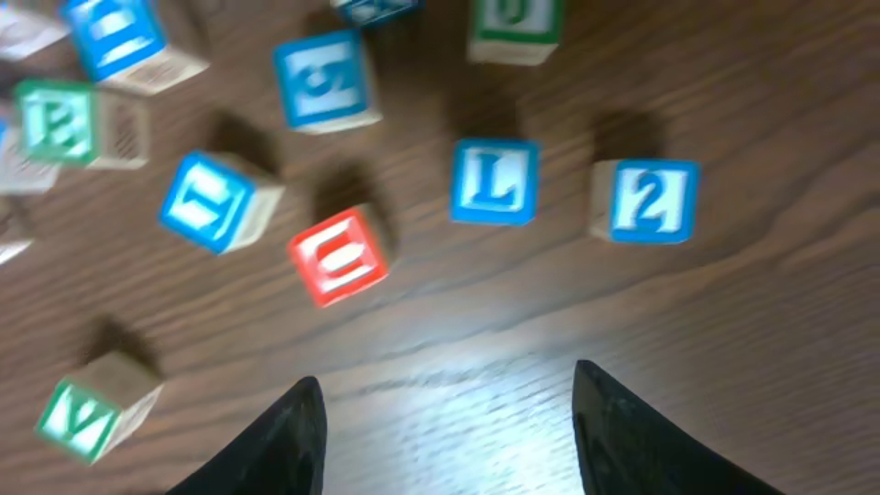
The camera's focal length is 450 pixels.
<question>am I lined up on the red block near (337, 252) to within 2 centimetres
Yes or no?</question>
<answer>No.</answer>
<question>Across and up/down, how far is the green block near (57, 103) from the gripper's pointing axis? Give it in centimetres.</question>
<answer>14.6 centimetres left and 5.0 centimetres up.</answer>
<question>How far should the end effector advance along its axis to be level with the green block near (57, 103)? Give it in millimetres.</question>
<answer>~104 millimetres.</answer>
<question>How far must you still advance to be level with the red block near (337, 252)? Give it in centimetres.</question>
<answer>~8.4 centimetres.</answer>
